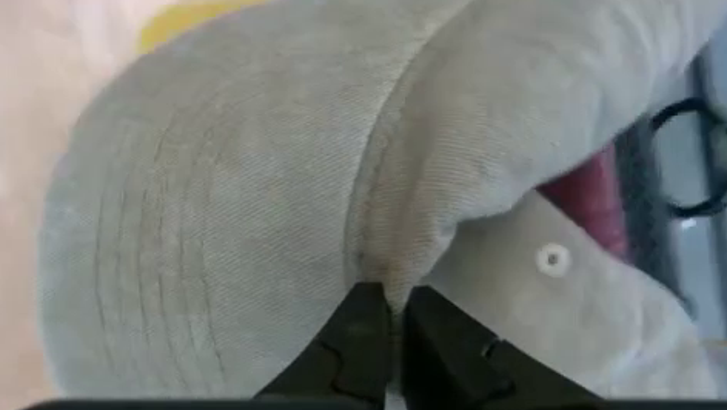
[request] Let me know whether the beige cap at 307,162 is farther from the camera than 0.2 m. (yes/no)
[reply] No
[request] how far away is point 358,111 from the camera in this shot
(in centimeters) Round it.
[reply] 11 cm
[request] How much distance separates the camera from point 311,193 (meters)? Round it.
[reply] 0.11 m
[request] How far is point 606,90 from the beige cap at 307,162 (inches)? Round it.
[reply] 3 in
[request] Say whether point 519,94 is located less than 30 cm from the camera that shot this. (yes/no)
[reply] Yes
